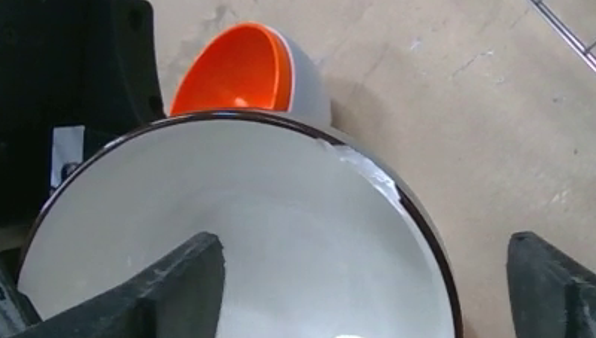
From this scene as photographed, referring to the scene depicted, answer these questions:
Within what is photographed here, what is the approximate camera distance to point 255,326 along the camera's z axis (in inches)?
7.05

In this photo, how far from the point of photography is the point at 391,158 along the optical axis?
14.69 inches

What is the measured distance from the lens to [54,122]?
9.20 inches

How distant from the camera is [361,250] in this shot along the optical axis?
158 millimetres

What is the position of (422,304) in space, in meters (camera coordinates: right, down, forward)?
(0.030, 0.033, 0.153)

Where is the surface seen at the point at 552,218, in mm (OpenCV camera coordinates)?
(117, 23, 288)

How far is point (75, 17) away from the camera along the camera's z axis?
0.23m

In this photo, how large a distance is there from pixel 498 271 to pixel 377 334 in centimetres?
15.6

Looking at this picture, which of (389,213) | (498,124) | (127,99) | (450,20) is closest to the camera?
(389,213)

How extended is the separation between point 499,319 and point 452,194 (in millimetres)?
71

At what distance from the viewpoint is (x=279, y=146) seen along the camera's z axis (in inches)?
5.87

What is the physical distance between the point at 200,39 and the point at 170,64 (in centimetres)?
4.4

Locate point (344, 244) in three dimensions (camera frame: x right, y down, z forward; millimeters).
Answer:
(12, 19, 160)

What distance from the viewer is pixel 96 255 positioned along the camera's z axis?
16.7 cm

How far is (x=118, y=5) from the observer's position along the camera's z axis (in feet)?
0.78

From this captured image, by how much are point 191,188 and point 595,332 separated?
0.10m

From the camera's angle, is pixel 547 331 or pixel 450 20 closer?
pixel 547 331

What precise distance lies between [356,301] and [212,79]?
27.9cm

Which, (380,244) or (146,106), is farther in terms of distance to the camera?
(146,106)

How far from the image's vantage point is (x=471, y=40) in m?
0.35

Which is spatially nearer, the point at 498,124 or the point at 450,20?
the point at 498,124

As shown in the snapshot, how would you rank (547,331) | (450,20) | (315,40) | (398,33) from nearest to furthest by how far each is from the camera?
(547,331) < (450,20) < (398,33) < (315,40)

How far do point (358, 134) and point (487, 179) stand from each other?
10.2 centimetres
